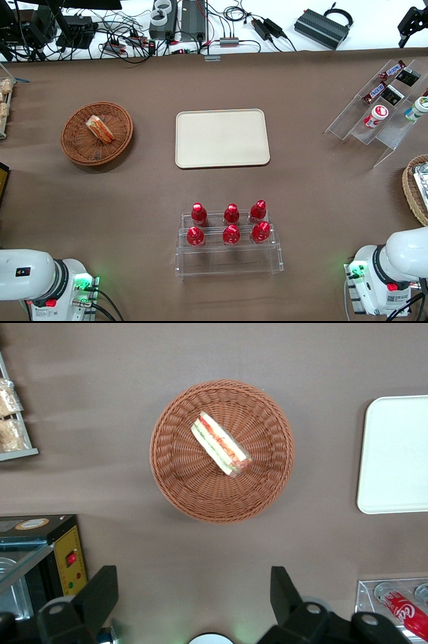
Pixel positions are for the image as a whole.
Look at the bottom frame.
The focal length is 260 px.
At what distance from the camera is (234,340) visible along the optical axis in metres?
0.532

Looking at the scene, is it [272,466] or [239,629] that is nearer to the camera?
[272,466]

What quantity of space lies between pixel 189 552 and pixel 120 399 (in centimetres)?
38.6

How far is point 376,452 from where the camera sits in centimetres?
58.7

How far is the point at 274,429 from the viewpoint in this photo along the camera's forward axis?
543 millimetres

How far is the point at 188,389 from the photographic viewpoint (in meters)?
0.500

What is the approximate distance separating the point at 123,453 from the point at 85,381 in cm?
16.5

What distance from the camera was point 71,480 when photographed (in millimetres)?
599

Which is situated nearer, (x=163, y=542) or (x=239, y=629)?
(x=163, y=542)

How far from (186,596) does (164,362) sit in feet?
1.853

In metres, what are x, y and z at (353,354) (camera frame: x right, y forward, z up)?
(0.289, 0.540, 0.267)

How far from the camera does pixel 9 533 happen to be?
0.519 meters

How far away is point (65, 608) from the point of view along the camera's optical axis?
10.5 cm

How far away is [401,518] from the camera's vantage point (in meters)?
0.630

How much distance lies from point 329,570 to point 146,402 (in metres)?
0.601

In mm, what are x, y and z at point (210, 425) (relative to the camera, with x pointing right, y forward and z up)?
(-7, 509, 112)

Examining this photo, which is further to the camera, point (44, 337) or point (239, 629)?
point (239, 629)

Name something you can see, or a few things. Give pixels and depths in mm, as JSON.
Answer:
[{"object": "sandwich", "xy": [220, 445], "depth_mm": 482}, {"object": "basket", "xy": [180, 490], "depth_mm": 580}]
